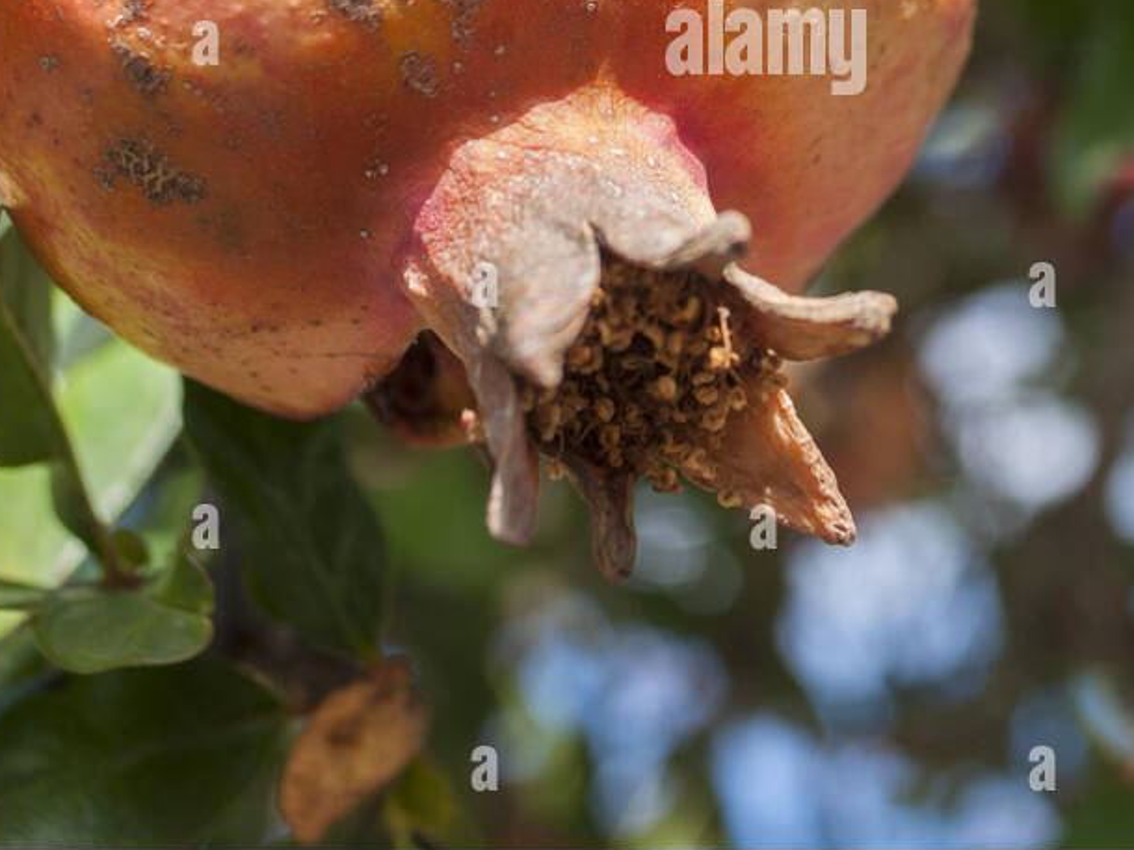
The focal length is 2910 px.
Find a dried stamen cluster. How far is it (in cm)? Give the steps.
Location: (651, 374)
Edge pixels: (541, 452), (738, 317)
Apparent span = √((738 − 541)² + (452 − 317)²) = 239 px
Physical span ≈ 1.7 cm
Distance = focal length × physical span ÷ apparent span = 2910 × 1.7 ÷ 239 = 20.7 cm
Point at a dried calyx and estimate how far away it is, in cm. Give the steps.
Location: (612, 328)
Edge pixels: (443, 183), (848, 542)
Apparent span = √((848 − 443)² + (542 − 183)²) = 541 px
Physical span ≈ 3.9 cm
Distance = focal length × physical span ÷ apparent span = 2910 × 3.9 ÷ 541 = 21.0 cm
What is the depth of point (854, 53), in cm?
22.0
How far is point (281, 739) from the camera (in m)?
0.25
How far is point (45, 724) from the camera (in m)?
0.25
